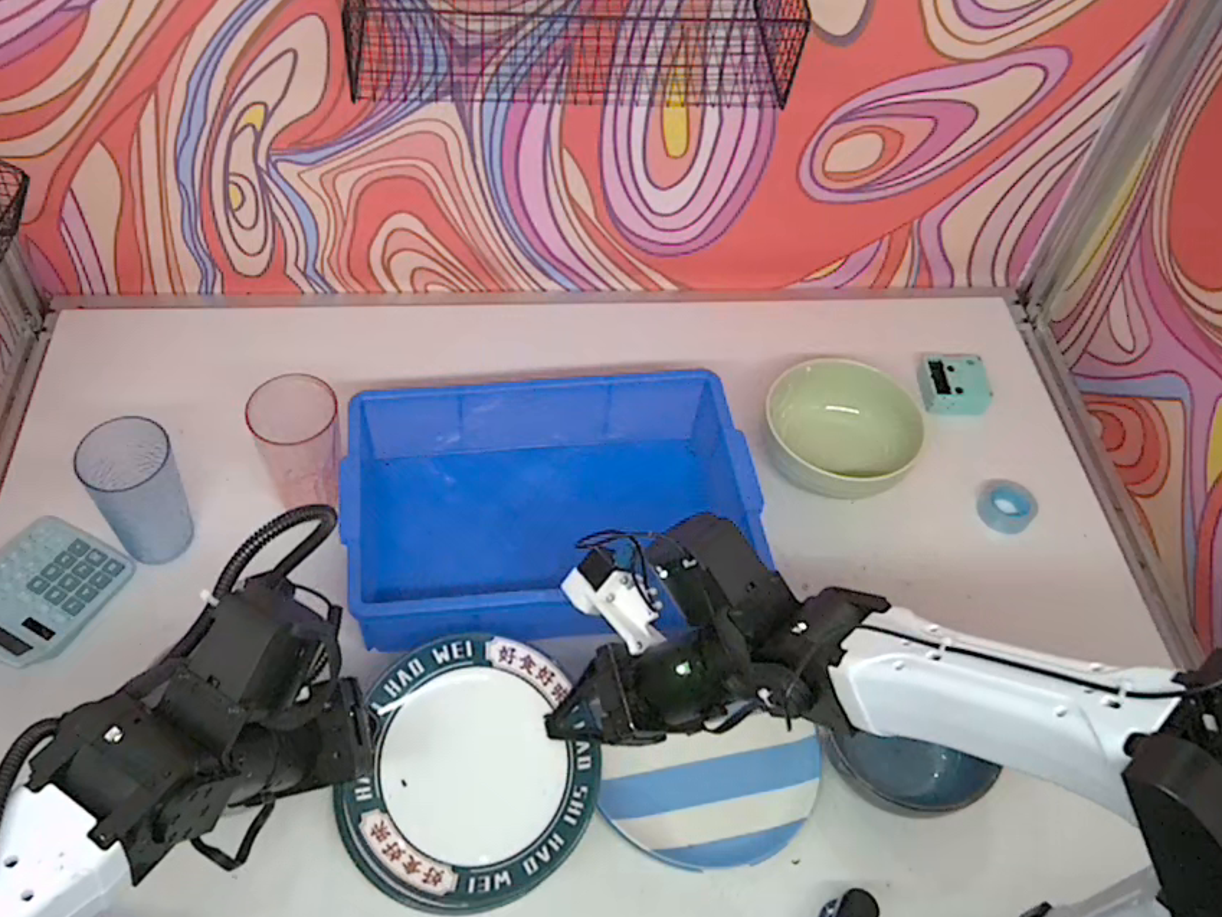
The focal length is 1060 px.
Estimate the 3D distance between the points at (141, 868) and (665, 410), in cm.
68.5
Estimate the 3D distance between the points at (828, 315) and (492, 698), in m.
0.674
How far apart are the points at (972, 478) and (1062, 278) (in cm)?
33.2
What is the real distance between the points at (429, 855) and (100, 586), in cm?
40.6
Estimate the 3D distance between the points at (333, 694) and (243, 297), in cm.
68.7
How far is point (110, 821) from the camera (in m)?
0.505
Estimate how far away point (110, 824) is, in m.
0.504
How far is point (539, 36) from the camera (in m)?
1.048
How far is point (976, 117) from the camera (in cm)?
112.2
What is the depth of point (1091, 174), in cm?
115.2
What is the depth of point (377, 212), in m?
1.190
